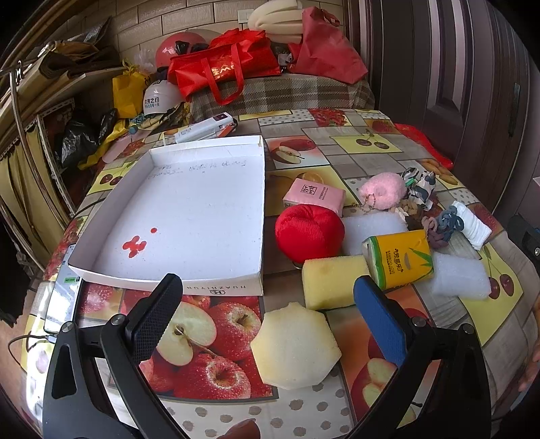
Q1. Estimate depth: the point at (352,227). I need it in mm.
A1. 220 mm from the camera.

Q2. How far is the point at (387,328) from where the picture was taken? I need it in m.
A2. Depth: 0.067 m.

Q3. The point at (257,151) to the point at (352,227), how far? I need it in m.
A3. They're about 0.246 m apart.

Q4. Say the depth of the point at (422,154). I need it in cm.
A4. Somewhere near 38.9 cm.

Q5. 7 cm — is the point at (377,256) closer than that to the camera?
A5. no

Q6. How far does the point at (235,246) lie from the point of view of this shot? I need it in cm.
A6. Around 23.0 cm.

